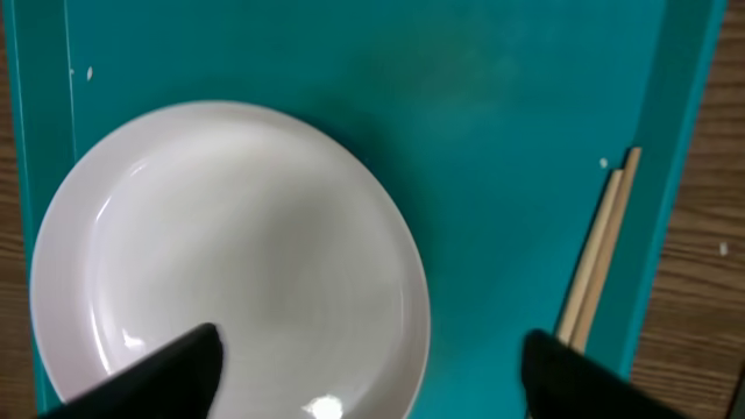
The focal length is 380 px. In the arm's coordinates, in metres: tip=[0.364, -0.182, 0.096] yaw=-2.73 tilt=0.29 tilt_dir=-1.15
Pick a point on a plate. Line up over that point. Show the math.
Plate: at (224, 222)
Spot straight below the gripper: (371, 246)
Offset right in the image ≈ -0.074 m
Offset up in the image ≈ 0.011 m
Image right, in the arm's axes = (cos(yaw), sin(yaw)) = (cos(-2.73), sin(-2.73)) = (-0.916, -0.400)
Image up, in the arm's axes = (-sin(yaw), cos(yaw)) = (0.400, -0.916)
Move = offset right × image right + offset up × image up = -0.074 × (-0.916, -0.400) + 0.011 × (0.400, -0.916) = (0.072, 0.020) m
Target = tip + move = (0.364, -0.182) + (0.072, 0.020) = (0.436, -0.162) m
Length of the move = √(0.072² + 0.020²) = 0.075 m
Already lined up (within 0.02 m)? 0.075 ≥ 0.02, so no
